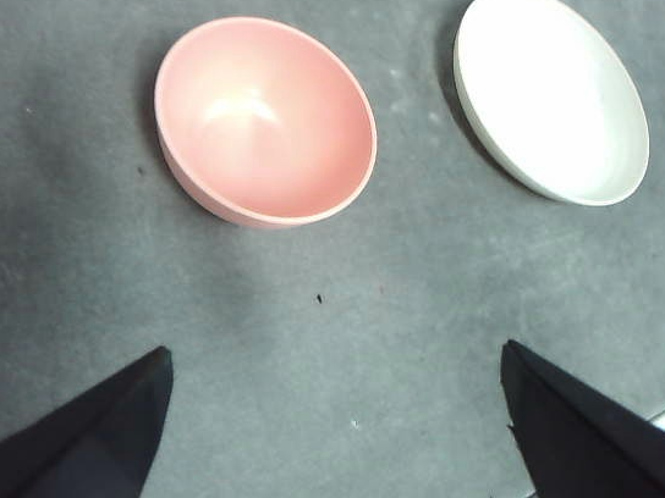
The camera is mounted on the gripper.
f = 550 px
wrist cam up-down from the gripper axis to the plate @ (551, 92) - Up: 1.0cm.
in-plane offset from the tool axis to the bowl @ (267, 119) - Left: 4.6cm, up: 1.3cm.
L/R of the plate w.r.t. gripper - Right.
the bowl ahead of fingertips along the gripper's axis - 24.3cm.
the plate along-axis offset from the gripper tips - 39.9cm.
